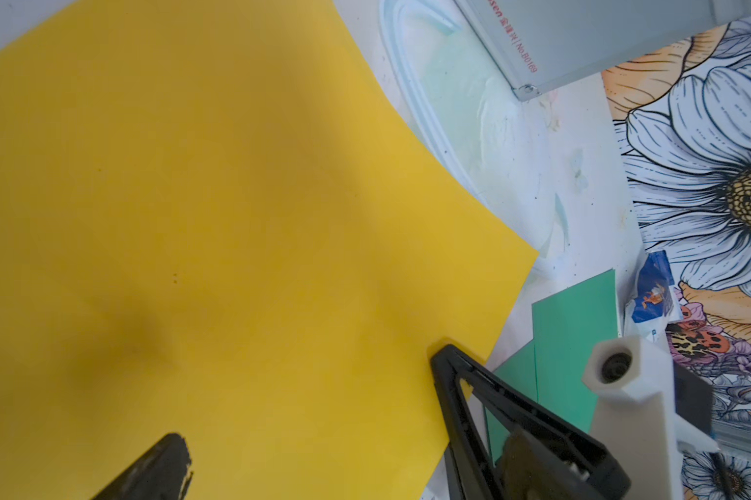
gripper-frame in-plane end effector move to the yellow sheet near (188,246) (m): left 0.06, then up 0.04
gap fingertips the green paper near (574,318) (m): 0.33
gripper advance to level with the yellow sheet (m): 0.05
